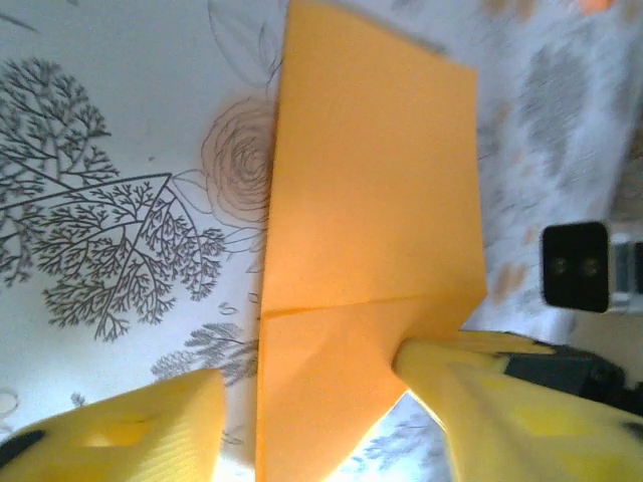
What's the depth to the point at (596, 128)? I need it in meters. It's 0.411 m away.
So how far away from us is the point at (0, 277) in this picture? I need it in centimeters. Close to 8.6 cm.
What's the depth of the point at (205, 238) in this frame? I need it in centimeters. I'd estimate 11.9 cm.
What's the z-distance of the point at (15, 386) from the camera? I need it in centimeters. The point at (15, 386) sits about 9.3 cm away.
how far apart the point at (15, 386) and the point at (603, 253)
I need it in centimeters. roughly 21.2 cm
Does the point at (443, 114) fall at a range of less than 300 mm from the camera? Yes
